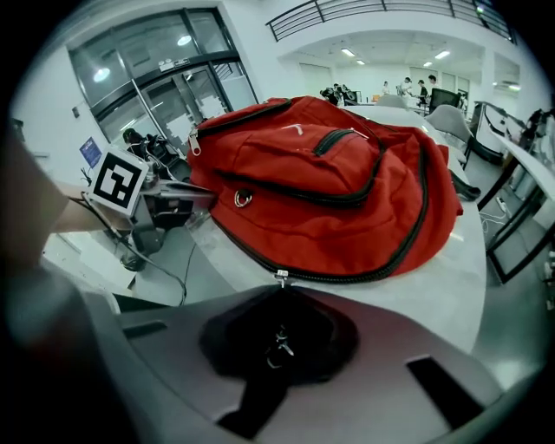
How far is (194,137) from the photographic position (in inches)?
6.24

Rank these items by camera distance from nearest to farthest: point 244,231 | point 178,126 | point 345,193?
point 345,193 < point 244,231 < point 178,126

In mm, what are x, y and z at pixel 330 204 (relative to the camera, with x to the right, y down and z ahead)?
(51, -18, 132)

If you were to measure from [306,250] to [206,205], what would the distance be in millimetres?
187

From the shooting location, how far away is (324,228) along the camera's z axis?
124 millimetres

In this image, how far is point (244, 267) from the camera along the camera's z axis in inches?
5.76

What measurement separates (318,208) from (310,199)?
14 mm

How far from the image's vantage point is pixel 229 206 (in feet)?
0.65

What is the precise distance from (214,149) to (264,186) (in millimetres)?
101

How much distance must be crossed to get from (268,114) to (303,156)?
13.6cm

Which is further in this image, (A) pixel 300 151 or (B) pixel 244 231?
(B) pixel 244 231

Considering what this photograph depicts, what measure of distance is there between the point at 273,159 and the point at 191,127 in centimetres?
336.3

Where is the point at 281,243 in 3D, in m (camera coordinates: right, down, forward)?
(-0.001, 0.024, 0.143)

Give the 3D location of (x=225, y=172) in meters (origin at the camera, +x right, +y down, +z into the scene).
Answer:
(-0.086, -0.074, 0.181)

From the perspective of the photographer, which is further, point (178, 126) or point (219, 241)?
point (178, 126)

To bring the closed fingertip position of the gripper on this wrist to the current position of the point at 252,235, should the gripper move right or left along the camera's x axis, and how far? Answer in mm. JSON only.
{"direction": "left", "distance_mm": 30}

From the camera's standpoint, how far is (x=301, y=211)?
0.477ft

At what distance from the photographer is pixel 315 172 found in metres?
0.13

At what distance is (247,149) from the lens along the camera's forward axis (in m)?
0.16

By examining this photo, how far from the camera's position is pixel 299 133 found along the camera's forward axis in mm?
146

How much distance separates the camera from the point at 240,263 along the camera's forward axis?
15.2 centimetres

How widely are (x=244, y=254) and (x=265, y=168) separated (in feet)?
0.35

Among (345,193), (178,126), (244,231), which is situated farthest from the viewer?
(178,126)

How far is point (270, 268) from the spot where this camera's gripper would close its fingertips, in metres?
0.03

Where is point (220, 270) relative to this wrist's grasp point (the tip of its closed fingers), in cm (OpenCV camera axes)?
(-7.1, 1.0, 4.6)

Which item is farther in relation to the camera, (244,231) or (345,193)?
(244,231)
